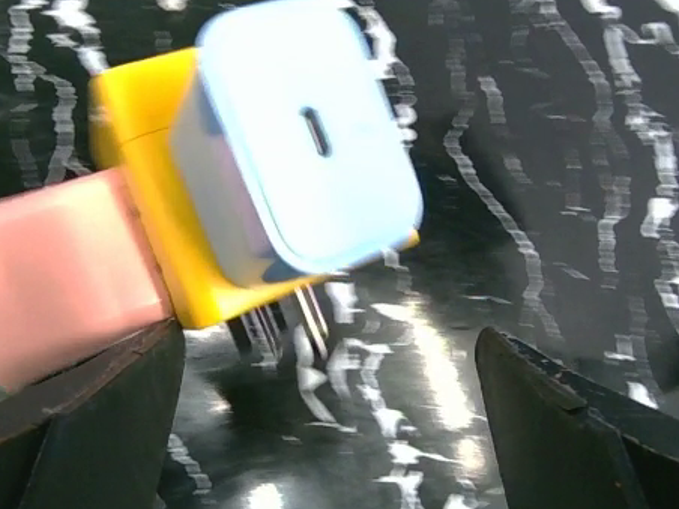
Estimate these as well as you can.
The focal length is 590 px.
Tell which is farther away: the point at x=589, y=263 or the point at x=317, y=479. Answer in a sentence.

The point at x=589, y=263 is deeper.

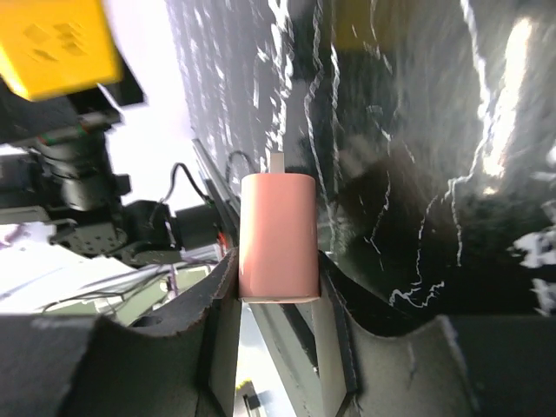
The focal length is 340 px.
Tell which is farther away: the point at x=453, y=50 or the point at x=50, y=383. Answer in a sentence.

The point at x=453, y=50 is deeper.

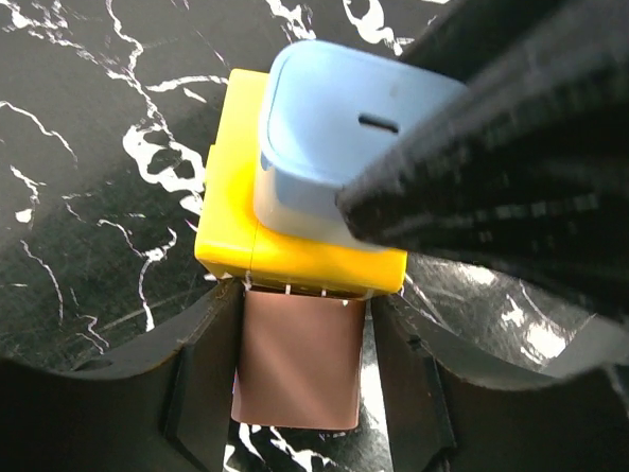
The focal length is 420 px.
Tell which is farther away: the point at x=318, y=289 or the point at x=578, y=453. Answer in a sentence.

The point at x=318, y=289 is deeper.

